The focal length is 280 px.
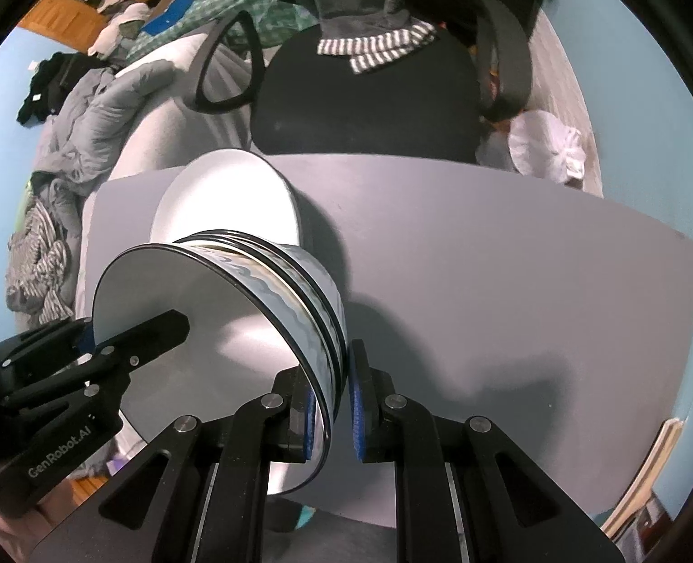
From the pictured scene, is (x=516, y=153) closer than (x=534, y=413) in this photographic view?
No

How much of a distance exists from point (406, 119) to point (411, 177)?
0.299 m

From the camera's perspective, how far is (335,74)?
45.4cm

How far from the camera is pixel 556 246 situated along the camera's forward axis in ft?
0.612

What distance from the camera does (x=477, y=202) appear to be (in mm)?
203

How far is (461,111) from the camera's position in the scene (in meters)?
0.400

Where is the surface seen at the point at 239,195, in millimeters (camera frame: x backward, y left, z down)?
(-224, 93, -76)

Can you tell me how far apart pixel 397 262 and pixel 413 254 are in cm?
1.4

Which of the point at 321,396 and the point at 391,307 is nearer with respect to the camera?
the point at 321,396

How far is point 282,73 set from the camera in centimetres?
47.8

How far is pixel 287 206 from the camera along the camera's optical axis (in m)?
0.184

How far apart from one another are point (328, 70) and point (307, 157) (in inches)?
15.45

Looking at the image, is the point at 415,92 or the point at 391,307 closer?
the point at 391,307

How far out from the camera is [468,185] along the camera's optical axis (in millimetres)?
204

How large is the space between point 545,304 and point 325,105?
495 millimetres

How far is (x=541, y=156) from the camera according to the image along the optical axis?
0.471 meters

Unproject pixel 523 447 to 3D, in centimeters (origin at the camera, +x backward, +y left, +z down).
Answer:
(-19.2, -17.2, 15.7)

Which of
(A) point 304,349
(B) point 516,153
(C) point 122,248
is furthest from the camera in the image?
(B) point 516,153

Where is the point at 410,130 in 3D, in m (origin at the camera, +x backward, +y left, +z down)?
(-0.428, -0.116, -0.262)

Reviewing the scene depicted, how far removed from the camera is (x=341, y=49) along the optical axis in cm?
43.6

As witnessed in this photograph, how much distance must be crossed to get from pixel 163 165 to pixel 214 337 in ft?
2.718

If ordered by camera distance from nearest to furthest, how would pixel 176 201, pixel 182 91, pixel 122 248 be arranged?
pixel 176 201
pixel 122 248
pixel 182 91

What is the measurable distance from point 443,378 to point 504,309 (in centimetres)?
7.6
